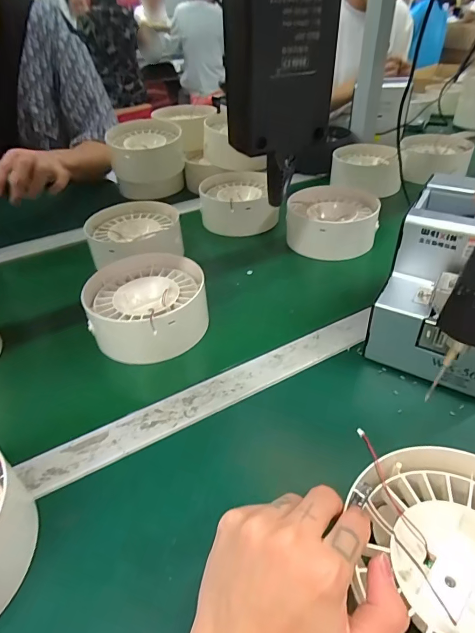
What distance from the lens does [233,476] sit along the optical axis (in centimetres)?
35.9

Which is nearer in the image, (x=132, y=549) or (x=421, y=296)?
(x=132, y=549)

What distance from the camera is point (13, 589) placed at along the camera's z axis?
0.276 metres

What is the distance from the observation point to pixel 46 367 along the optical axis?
20.15 inches

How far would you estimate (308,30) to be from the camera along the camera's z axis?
7.35 inches

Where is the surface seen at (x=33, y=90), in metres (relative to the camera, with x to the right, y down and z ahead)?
(-0.432, -0.479, 0.834)

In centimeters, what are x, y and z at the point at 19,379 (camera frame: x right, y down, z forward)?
(-27.4, 7.9, 49.5)

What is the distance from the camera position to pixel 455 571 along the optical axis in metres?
0.251

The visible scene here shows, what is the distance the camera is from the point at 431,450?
277 mm

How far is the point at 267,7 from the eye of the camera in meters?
0.176

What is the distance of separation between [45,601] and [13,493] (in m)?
0.085

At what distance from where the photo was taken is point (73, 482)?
1.104 feet

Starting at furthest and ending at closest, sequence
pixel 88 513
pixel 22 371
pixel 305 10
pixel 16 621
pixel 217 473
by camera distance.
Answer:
1. pixel 22 371
2. pixel 217 473
3. pixel 88 513
4. pixel 16 621
5. pixel 305 10

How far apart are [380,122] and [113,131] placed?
0.628 meters

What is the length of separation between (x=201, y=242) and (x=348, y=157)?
0.411 m

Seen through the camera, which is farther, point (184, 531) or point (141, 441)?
point (141, 441)

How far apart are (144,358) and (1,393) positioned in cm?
18.8

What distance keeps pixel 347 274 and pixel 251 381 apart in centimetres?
26.1

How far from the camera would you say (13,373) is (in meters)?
0.494

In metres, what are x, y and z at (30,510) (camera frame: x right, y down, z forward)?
(-0.164, 0.154, 0.313)

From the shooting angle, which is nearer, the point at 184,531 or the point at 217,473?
the point at 184,531

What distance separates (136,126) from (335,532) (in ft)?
2.727

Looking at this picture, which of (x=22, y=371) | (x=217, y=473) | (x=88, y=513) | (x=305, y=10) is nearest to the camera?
(x=305, y=10)
